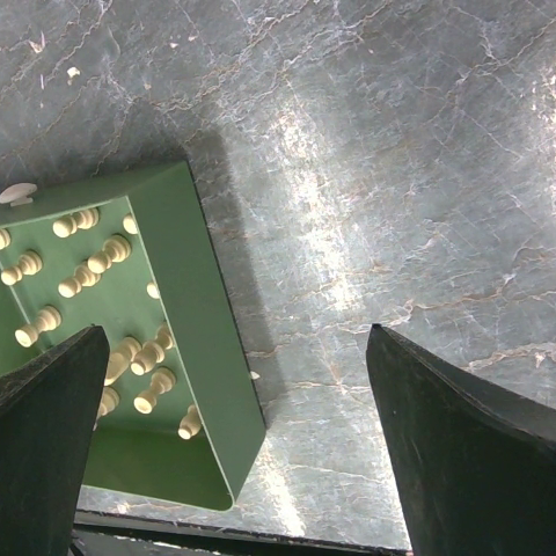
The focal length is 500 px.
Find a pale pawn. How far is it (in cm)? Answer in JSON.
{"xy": [163, 379], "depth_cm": 33.9}
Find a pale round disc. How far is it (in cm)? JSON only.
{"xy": [17, 191], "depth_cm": 27.0}
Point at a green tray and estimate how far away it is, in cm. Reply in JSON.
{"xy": [144, 462], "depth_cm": 34.8}
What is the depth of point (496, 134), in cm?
20.3
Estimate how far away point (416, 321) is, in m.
0.26
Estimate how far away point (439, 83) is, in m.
0.20
